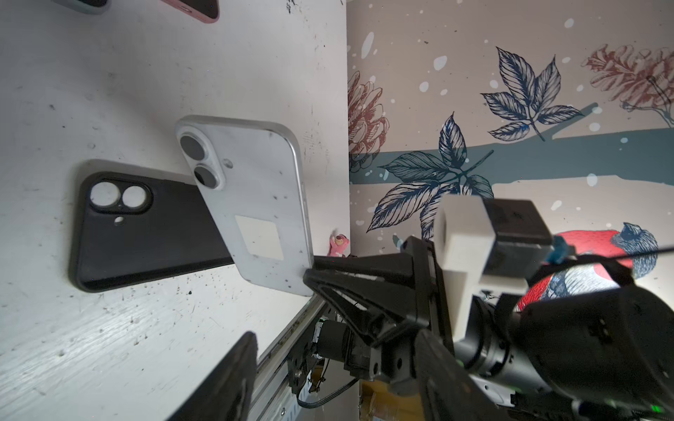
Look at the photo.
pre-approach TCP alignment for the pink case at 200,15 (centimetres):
left by 12.0, up by 13.6
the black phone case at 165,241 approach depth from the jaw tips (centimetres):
10.4
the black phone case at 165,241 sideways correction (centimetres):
left by 14.0
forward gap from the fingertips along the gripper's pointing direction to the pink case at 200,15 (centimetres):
20.5
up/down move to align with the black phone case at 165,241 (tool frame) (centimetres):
down by 2.6
